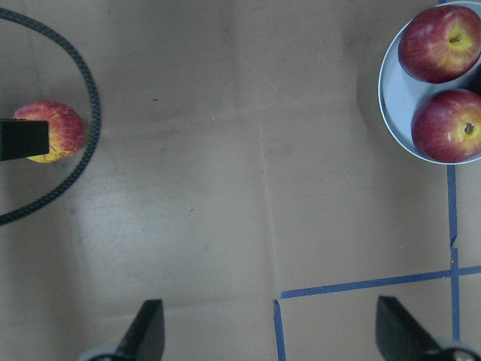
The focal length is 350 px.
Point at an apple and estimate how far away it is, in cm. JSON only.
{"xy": [65, 127], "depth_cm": 37.2}
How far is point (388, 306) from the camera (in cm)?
13.4
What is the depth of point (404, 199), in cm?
44.2
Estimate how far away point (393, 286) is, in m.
0.459
